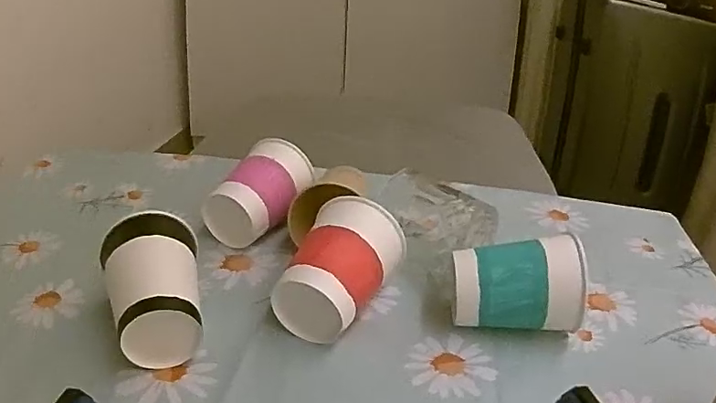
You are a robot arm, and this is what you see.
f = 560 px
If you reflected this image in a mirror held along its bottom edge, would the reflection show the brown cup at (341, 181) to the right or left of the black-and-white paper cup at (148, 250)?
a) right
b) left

a

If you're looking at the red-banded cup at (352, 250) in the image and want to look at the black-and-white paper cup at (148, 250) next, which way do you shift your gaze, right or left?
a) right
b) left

b

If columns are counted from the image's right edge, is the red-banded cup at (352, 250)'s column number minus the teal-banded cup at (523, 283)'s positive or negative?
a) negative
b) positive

b

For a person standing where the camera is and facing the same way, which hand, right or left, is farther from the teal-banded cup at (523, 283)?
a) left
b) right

a

